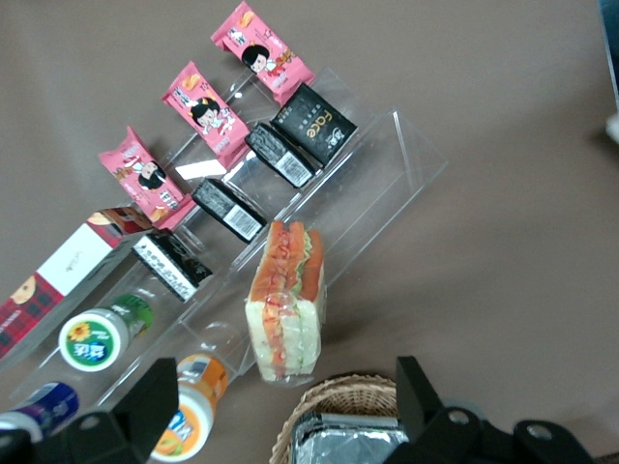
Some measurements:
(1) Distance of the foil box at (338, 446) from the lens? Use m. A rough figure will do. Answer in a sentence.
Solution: In this image, the depth of the foil box at (338, 446) is roughly 0.43 m.
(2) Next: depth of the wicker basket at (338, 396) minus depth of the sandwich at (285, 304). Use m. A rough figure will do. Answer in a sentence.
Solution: Along the optical axis, the wicker basket at (338, 396) is offset behind the sandwich at (285, 304) by 0.21 m.
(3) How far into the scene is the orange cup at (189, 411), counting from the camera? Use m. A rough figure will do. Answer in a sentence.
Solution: The distance between the camera and the orange cup at (189, 411) comes out to 0.28 m.
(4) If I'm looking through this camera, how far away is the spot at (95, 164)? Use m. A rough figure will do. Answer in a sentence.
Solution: The spot at (95, 164) lies at roughly 0.49 m from the camera.
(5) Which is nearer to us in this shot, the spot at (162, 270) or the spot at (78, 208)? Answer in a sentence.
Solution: Looking at the spot at (162, 270) and the spot at (78, 208), the camera sits closer to the spot at (162, 270).
